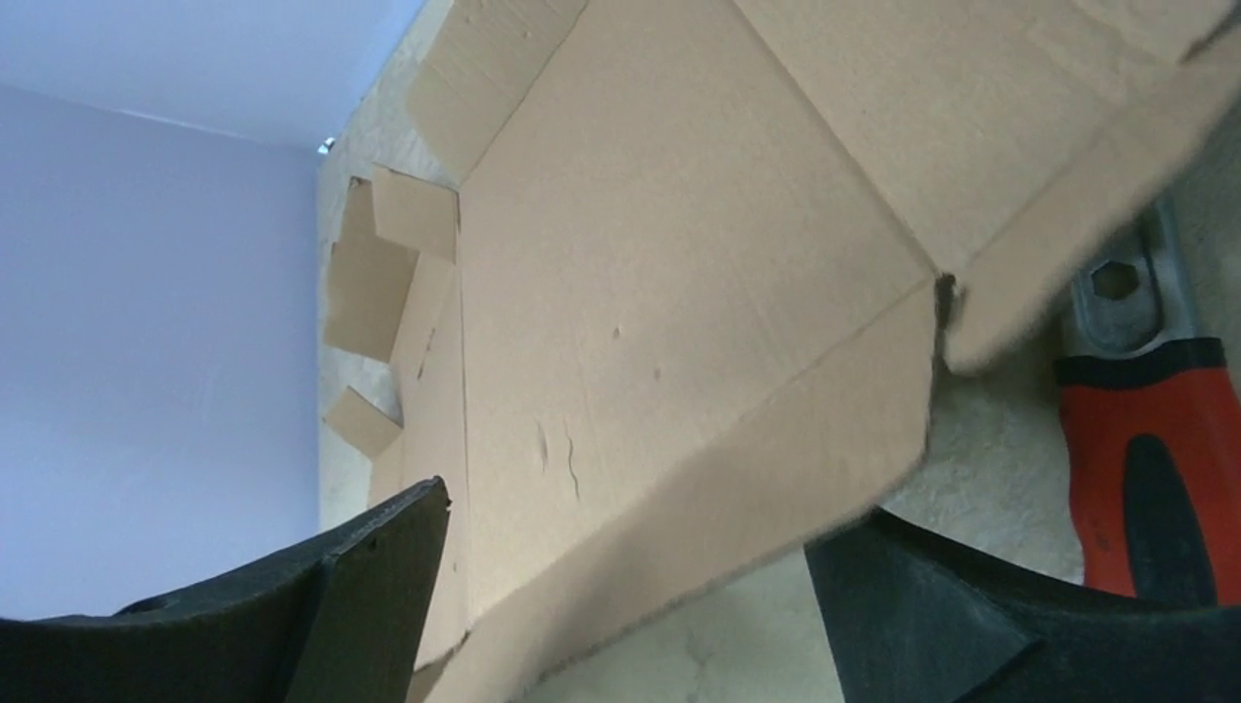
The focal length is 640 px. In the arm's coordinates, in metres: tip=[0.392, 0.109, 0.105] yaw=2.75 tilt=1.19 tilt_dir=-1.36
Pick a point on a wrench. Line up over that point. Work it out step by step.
Wrench: pixel (1156, 456)
Spot straight below the gripper: (856, 452)
Offset right in the picture ≈ 0.081 m
Offset up in the picture ≈ 0.005 m
Picture right, in the arm's axes = (cos(yaw), sin(yaw)) = (cos(2.75), sin(2.75)) = (-0.924, 0.382)
Picture up, in the arm's axes = (-sin(yaw), cos(yaw)) = (-0.382, -0.924)
Move = offset right · picture right + offset up · picture up = 0.081 · (-0.924, 0.382) + 0.005 · (-0.382, -0.924) = (-0.077, 0.026) m
Target = tip + move = (0.392, 0.109) + (-0.077, 0.026) = (0.315, 0.135) m
Distance to move = √((-0.077)² + 0.026²) = 0.081 m
Lined up before the move (within 0.02 m)? 0.081 ≥ 0.02, so no
